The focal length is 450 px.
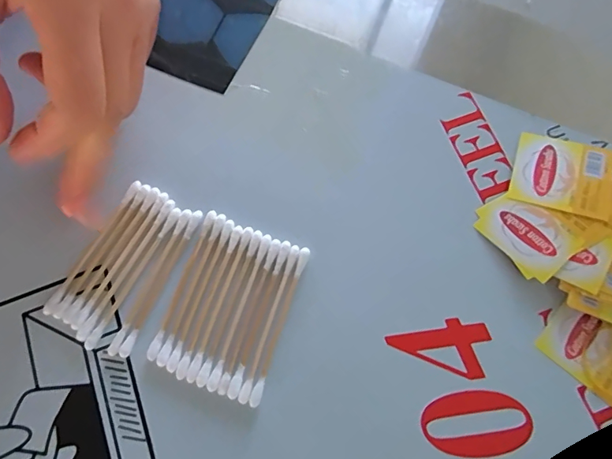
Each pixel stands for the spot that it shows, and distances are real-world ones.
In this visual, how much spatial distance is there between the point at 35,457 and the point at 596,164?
0.923 feet

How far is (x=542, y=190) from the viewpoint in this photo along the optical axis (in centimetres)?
21.9

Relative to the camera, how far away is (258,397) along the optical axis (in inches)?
7.38

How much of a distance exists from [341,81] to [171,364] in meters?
0.162

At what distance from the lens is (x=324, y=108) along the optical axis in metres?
0.233

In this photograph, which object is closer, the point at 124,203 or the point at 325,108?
the point at 124,203

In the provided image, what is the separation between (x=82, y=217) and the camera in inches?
7.84

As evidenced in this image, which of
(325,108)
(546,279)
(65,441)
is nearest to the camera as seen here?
(65,441)

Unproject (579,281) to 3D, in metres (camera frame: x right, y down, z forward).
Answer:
(0.120, 0.023, 0.205)

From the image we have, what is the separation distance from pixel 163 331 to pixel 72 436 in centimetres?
5.6

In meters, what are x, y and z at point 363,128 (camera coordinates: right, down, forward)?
(0.029, -0.051, 0.231)

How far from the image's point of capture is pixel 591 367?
0.201m

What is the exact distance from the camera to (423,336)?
0.661 ft

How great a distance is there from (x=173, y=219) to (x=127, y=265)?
0.098 ft

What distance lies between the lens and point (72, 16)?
0.152 meters

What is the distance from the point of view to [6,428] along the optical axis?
18.1 centimetres

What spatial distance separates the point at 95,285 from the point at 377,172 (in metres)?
0.142

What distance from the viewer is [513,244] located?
0.213 m

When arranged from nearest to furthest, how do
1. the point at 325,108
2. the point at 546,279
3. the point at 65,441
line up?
1. the point at 65,441
2. the point at 546,279
3. the point at 325,108

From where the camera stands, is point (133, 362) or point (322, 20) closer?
point (133, 362)

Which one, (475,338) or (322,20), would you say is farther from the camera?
(322,20)

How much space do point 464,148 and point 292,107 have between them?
0.089 meters

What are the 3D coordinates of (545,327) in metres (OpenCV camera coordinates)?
(0.106, 0.043, 0.205)
